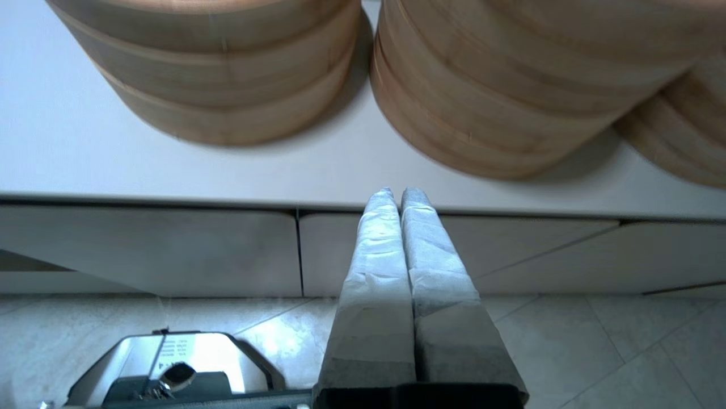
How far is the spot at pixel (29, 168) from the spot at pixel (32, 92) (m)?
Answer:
approx. 0.078 m
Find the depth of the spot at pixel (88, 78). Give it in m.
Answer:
approx. 0.369 m
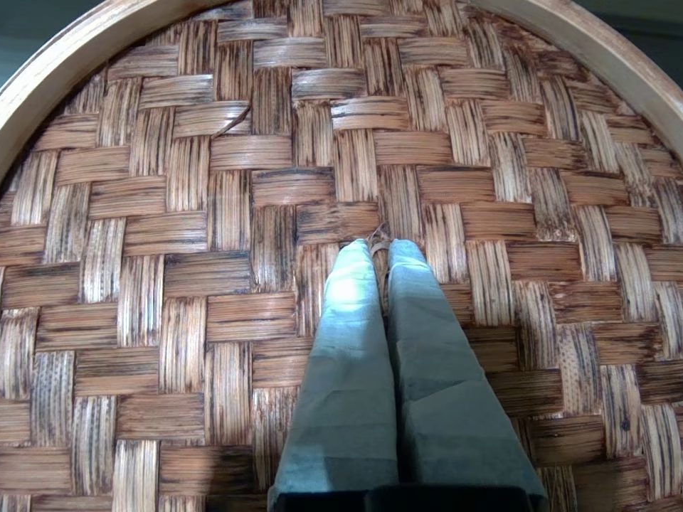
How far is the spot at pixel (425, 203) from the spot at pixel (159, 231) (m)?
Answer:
approx. 0.091 m
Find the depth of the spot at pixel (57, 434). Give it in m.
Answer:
approx. 0.141 m
